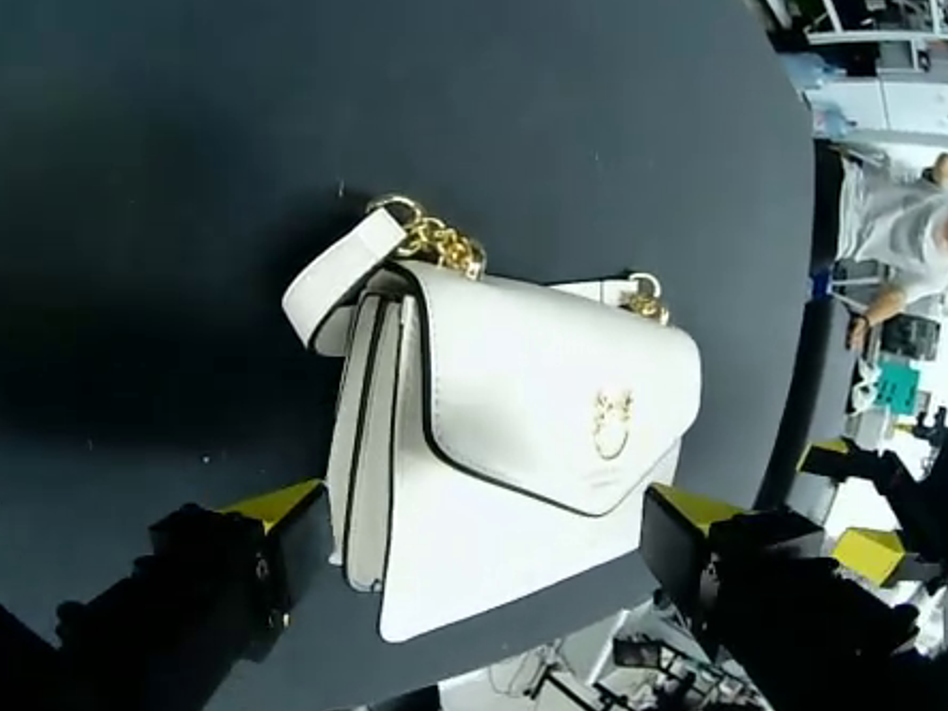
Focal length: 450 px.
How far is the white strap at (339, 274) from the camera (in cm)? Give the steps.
Physical size ~ 5.2 cm
Opposite edges: (304, 342), (373, 212)
Size in the image = sqrt((373 - 304)**2 + (342 - 212)**2) = 147 px
Distance from the camera = focal length * physical size / size in the image = 450 * 5.2 / 147 = 15.9 cm
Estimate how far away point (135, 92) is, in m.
0.11
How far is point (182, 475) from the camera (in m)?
0.14
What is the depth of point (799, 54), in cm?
232.3
